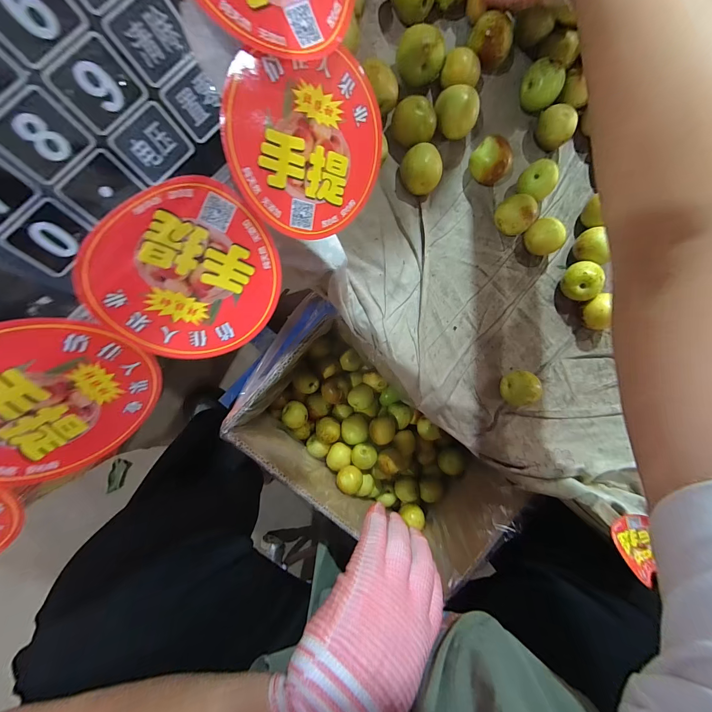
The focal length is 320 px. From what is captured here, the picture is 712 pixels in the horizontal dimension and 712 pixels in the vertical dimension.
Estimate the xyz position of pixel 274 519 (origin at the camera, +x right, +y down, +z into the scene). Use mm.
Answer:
(-186, 371, 719)

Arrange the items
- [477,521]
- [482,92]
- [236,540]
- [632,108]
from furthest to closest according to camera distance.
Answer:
[477,521], [482,92], [236,540], [632,108]

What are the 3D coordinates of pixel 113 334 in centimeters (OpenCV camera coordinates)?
(-10.0, -0.9, 13.1)

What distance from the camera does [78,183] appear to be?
104 mm

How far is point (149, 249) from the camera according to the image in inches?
4.85

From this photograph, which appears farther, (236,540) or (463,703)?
(236,540)

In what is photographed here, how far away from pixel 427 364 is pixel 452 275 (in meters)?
0.10

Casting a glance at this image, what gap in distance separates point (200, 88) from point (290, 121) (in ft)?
0.11

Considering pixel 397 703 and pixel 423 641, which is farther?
pixel 423 641

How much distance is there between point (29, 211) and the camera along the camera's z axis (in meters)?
0.10

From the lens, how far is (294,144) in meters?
0.14

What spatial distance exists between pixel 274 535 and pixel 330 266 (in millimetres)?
673

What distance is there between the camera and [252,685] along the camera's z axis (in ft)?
0.59

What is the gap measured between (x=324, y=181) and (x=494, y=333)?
10.50 inches

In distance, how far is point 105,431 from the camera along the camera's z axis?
0.502ft

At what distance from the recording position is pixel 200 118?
0.11m

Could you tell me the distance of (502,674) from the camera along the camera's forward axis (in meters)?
0.18

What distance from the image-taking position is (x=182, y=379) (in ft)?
2.12

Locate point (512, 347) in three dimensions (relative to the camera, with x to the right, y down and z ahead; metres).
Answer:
(0.176, -0.010, 0.356)

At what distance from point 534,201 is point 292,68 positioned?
0.935ft

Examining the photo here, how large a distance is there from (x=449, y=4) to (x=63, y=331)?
1.445 ft

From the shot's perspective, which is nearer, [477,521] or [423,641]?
[423,641]

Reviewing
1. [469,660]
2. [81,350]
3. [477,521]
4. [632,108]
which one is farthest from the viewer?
[477,521]
